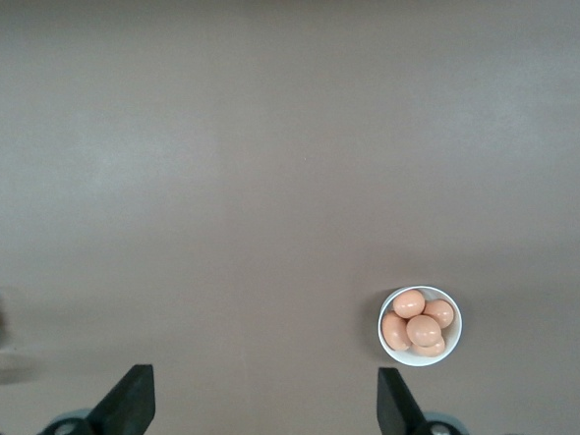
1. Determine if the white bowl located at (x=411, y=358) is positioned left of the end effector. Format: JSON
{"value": false}
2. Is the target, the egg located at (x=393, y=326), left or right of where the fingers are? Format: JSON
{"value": "right"}
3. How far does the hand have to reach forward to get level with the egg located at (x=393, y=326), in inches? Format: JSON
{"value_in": 14.3}
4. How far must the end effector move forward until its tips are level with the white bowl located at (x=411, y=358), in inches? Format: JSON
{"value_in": 14.2}
